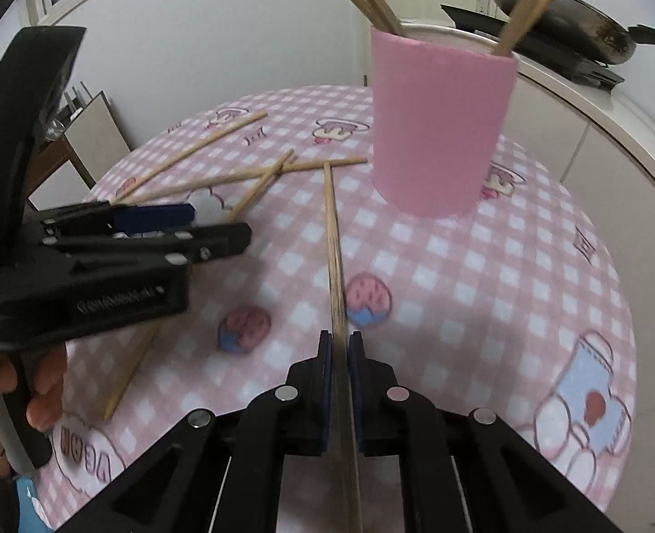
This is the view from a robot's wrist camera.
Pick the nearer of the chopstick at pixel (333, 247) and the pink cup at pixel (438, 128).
pink cup
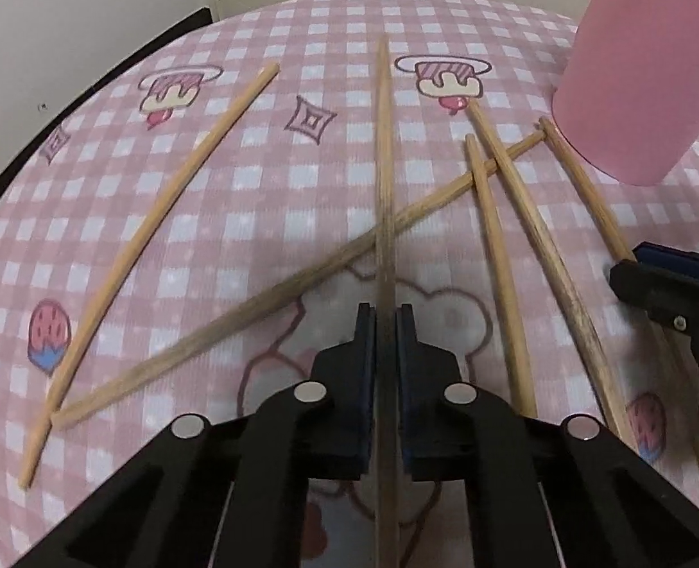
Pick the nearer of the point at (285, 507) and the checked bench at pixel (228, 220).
point at (285, 507)
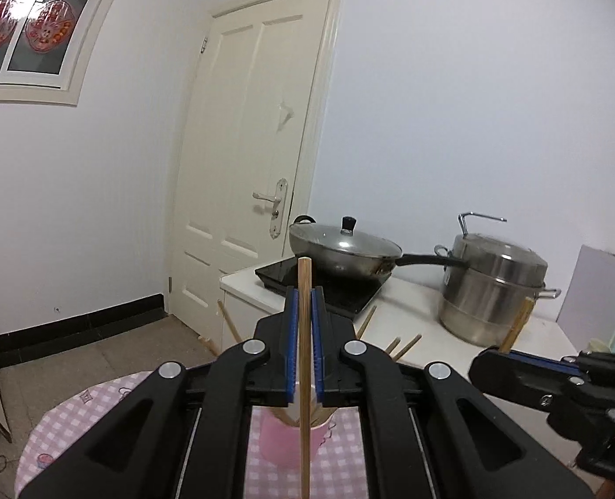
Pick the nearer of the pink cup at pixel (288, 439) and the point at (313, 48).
pink cup at pixel (288, 439)
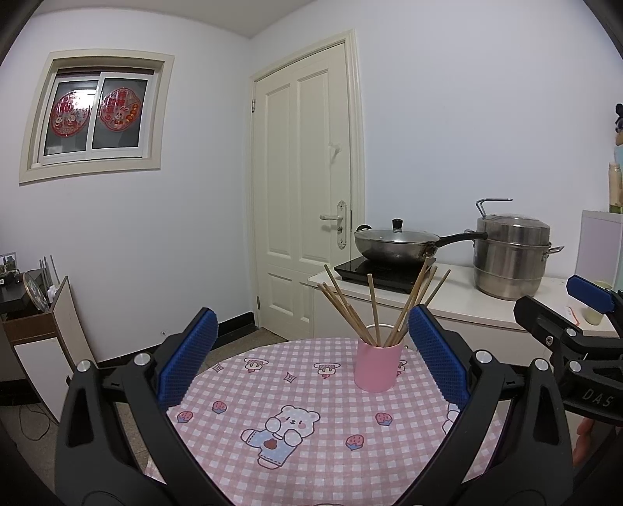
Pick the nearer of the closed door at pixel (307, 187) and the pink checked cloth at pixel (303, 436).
pink checked cloth
